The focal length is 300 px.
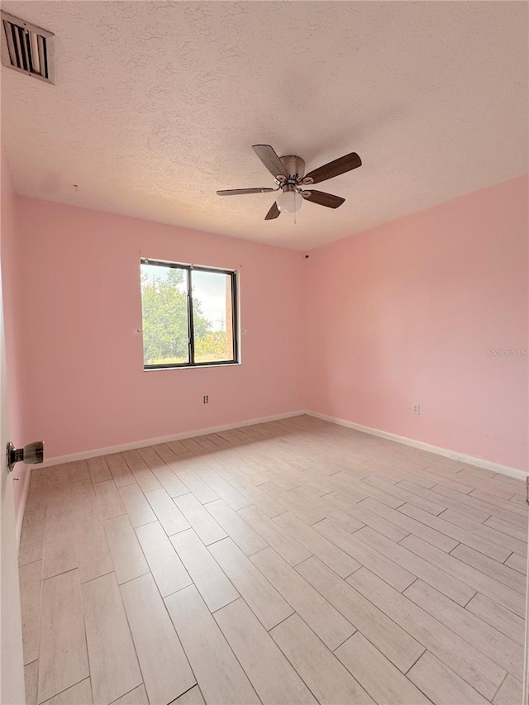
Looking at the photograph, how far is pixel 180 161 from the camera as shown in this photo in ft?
7.43

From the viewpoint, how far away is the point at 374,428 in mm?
3893

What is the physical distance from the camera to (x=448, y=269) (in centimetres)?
307

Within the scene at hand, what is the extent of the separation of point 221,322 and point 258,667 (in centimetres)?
347

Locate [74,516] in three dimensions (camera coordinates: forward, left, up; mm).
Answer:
(2164, 1376, -1187)

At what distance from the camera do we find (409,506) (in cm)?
225

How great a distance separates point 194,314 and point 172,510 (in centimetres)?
238

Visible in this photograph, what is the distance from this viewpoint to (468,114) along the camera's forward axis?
1.79 m

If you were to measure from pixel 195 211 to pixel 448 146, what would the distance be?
2.31 meters

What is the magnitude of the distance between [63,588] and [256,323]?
3.37m

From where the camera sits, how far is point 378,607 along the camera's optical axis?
1.42 metres

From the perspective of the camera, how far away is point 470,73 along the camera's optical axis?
1511mm

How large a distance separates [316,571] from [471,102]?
2.77 m

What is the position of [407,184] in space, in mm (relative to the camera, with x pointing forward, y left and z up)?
(2666, -1281, 1499)

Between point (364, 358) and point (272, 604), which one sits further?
point (364, 358)

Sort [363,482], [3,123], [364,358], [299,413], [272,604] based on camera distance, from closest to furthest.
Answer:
[272,604]
[3,123]
[363,482]
[364,358]
[299,413]

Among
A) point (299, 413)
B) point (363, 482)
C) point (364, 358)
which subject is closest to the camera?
point (363, 482)

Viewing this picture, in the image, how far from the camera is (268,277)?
4441mm

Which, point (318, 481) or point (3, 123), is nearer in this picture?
point (3, 123)

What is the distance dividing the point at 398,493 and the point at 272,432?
1.87m

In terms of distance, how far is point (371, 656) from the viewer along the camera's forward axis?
1.21 metres

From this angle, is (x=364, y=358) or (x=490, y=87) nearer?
(x=490, y=87)

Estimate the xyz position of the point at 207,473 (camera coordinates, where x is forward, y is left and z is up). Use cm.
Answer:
(280, 54, -114)
